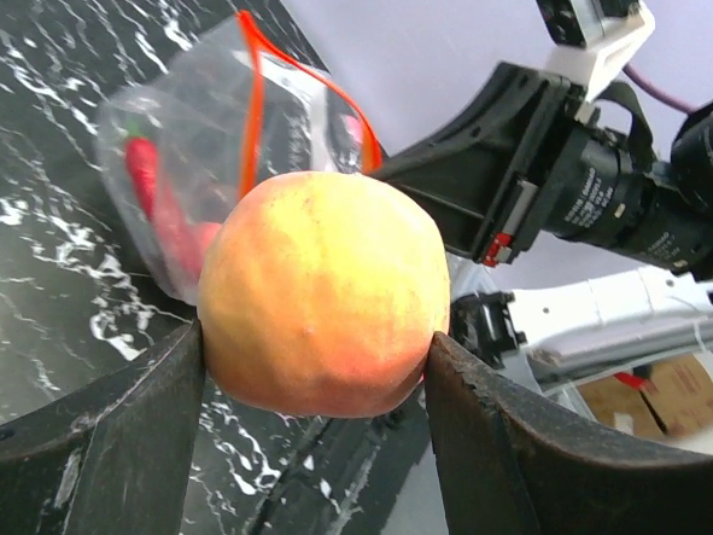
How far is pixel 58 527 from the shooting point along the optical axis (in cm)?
6.4

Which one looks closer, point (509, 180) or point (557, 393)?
point (509, 180)

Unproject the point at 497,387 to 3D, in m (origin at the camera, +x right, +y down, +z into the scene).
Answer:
(0.026, 0.022, 0.098)

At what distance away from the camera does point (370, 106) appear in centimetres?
83.5

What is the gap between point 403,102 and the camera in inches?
31.88

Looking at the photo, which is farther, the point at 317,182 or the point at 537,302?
the point at 537,302

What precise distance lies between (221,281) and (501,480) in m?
0.08

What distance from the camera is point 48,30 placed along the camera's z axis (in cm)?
46.1

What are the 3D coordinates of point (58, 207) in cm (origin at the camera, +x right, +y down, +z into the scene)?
(-24.5, -5.0, 41.0)

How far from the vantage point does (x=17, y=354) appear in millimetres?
351

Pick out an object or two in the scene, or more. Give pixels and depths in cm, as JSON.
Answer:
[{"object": "peach-coloured round fruit", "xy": [325, 294], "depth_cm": 12.2}]

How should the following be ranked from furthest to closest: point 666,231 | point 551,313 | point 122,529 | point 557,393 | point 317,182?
1. point 557,393
2. point 551,313
3. point 666,231
4. point 317,182
5. point 122,529

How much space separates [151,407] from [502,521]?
2.58 inches

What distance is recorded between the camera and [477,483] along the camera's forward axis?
0.313ft

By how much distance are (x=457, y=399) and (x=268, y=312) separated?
4.7cm

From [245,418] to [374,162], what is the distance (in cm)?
28.9

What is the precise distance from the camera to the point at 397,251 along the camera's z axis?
127mm

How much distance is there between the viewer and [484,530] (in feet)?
0.30
